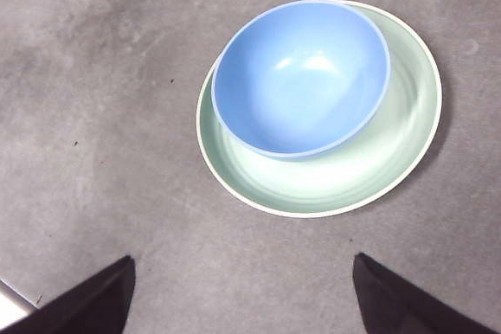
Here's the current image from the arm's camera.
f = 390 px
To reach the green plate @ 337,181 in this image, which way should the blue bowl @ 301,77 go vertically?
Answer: down
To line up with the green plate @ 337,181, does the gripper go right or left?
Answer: right
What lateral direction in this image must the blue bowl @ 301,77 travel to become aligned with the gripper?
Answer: left
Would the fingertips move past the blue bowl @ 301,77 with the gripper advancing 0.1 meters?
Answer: no
